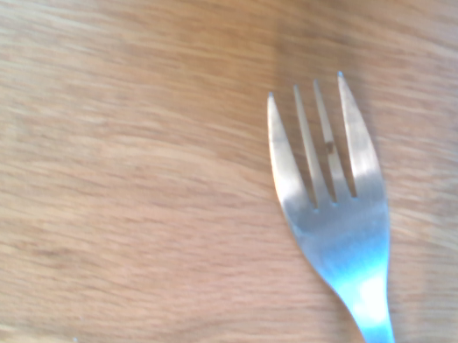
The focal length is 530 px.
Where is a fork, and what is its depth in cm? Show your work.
Location: (342, 235)
Edges: (292, 231), (386, 202)
Size in pixels = sqrt((386 - 292)^2 + (231 - 202)^2) = 98 px
Real size: about 2.9 cm
Distance = focal length * real size / size in pixels = 530 * 2.9 / 98 = 15.7 cm
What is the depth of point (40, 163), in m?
0.15
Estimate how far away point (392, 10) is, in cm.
15.3
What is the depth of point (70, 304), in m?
0.16
